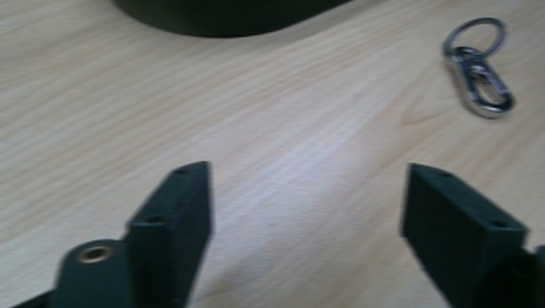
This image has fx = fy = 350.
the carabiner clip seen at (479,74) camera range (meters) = 0.186
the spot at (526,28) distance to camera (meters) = 0.229
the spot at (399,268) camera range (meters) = 0.123
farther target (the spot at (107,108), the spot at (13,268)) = spot at (107,108)
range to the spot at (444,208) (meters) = 0.077
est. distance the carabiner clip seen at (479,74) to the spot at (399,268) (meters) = 0.122
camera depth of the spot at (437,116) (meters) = 0.172
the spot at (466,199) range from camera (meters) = 0.075
